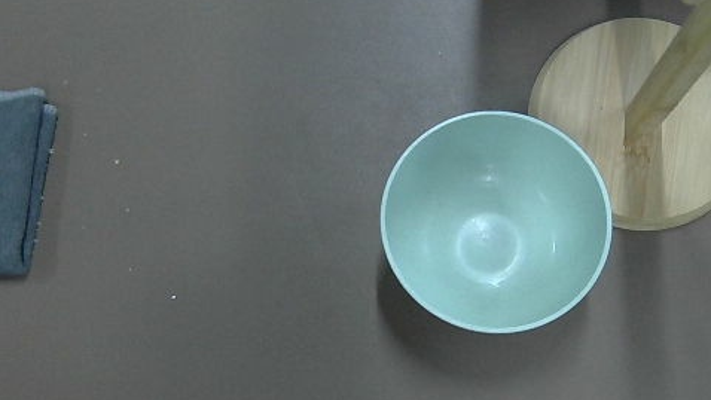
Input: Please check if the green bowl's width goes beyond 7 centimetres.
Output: yes
